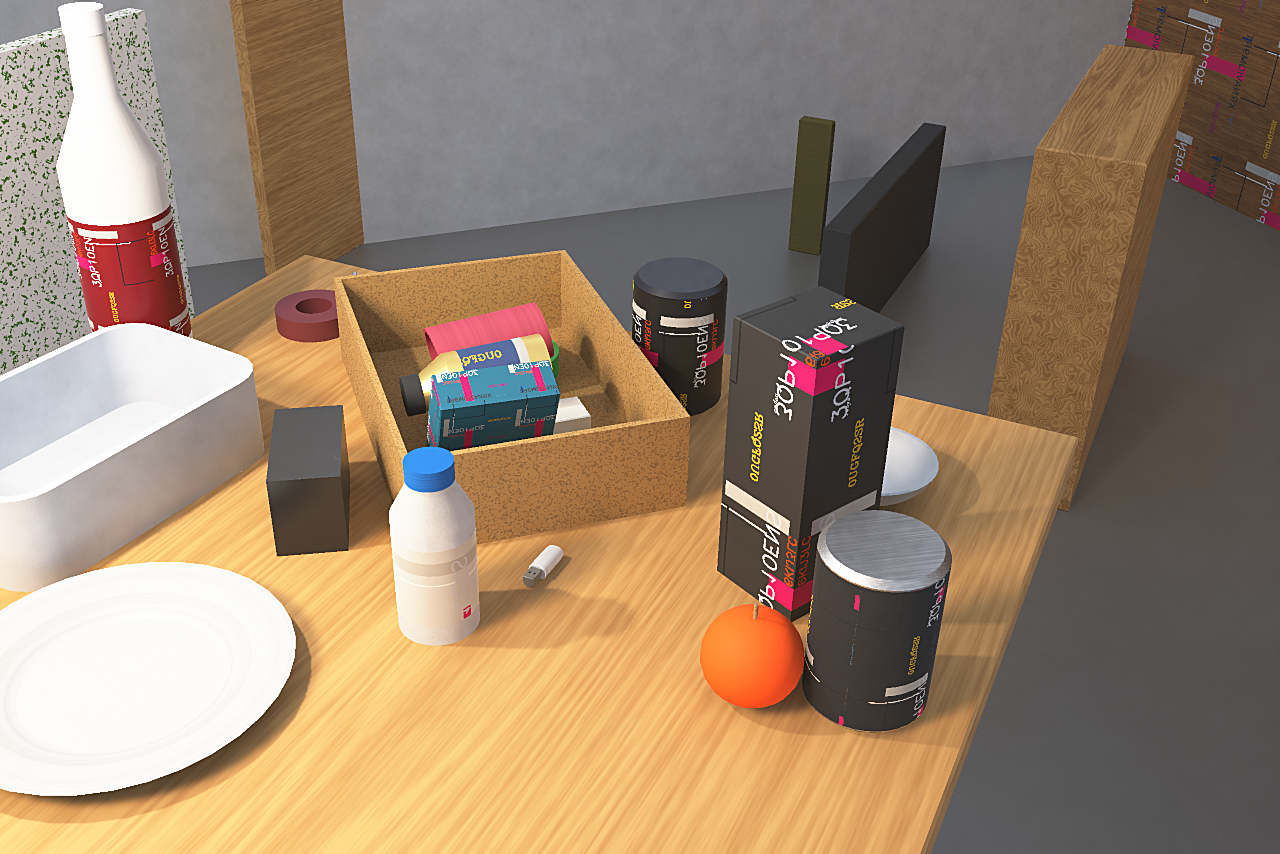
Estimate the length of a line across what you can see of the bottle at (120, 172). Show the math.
Physical size ≈ 7.4 cm
Edges: (60, 183), (163, 165)
Size in the image = √((163 - 60)² + (183 - 165)²) = 105 px
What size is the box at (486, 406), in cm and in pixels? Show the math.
Physical size ≈ 8.9 cm
Edges: (428, 414), (559, 397)
Size in the image = √((559 - 428)² + (414 - 397)²) = 132 px
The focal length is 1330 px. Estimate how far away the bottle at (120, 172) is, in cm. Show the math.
Distance from the camera = focal length · physical size / size in the image = 1330 · 7.4 / 105 = 93.7 cm
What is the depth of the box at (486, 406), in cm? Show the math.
Distance from the camera = focal length · physical size / size in the image = 1330 · 8.9 / 132 = 89.7 cm
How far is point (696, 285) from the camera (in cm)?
102.3
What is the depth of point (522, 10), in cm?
354.7
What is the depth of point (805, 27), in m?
3.896
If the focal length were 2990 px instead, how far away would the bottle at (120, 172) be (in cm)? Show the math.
Distance from the camera = focal length · physical size / size in the image = 2990 · 7.4 / 105 = 210.7 cm
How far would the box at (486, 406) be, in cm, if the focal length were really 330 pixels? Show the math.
Distance from the camera = focal length · physical size / size in the image = 330 · 8.9 / 132 = 22.2 cm
